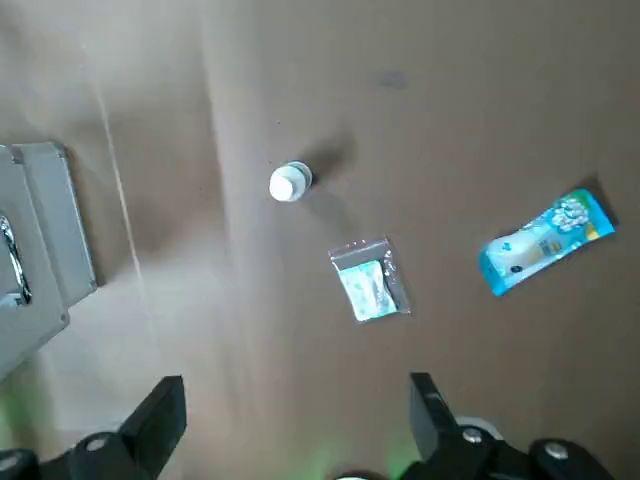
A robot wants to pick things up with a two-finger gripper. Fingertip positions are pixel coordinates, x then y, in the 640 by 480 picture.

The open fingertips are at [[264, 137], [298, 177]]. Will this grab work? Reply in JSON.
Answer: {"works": false, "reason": "finger_hits_object"}

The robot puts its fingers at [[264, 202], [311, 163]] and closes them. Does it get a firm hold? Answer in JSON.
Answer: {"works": true}

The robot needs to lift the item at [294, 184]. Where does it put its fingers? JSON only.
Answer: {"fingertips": [[273, 162], [304, 203]]}

